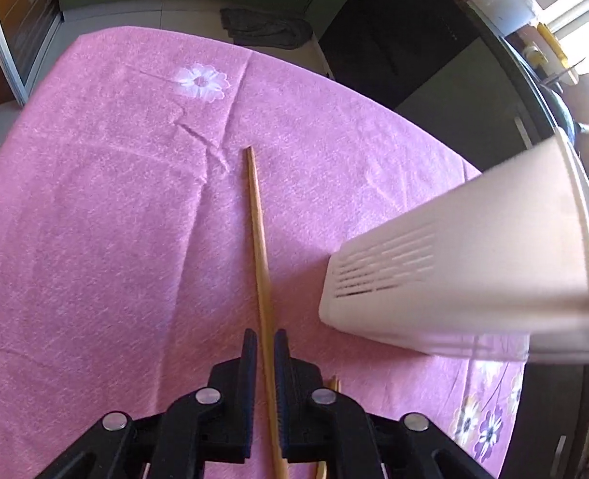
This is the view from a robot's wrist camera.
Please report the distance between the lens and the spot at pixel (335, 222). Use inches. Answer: 8.2 inches
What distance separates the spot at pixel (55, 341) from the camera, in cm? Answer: 11.7 centimetres
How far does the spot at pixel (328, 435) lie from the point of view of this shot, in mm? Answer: 68 millimetres
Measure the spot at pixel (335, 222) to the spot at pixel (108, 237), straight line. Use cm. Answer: 14.8 centimetres
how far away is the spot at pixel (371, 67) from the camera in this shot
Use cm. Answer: 98.9 centimetres
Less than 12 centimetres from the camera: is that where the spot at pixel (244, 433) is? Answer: yep
